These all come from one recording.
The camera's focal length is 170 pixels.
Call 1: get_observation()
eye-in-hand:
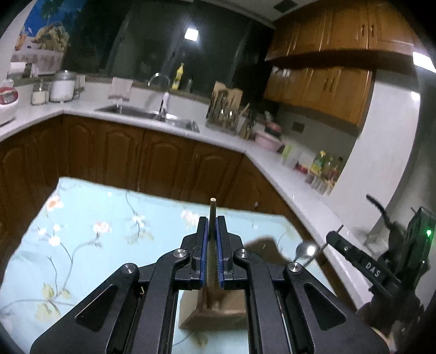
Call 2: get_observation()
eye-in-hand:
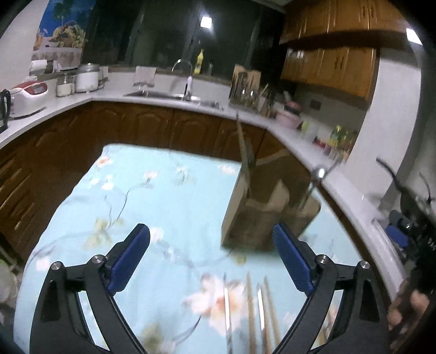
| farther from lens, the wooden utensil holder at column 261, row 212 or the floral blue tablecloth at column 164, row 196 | The floral blue tablecloth |
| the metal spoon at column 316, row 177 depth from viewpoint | 27.1 centimetres |
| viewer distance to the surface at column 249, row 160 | 26.8 centimetres |
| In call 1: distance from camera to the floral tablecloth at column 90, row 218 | 31.1 centimetres |
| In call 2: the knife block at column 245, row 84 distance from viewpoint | 135.3 centimetres |
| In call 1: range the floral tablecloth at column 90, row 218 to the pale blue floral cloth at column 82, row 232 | 4.7 centimetres |
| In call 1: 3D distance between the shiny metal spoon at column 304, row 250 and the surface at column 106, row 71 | 206.7 centimetres |
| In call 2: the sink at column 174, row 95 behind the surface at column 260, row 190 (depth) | 115.6 centimetres |
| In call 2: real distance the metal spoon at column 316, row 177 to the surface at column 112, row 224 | 39.4 centimetres |
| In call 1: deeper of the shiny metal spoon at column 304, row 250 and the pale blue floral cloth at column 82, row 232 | The pale blue floral cloth |
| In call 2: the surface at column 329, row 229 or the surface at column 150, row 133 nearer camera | The surface at column 329, row 229 |
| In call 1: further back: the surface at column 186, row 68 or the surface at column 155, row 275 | The surface at column 186, row 68 |
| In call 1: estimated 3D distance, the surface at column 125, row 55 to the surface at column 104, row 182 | 133.3 centimetres |
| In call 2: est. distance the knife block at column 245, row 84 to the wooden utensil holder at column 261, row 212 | 146.0 centimetres |
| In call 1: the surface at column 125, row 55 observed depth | 124.8 centimetres |
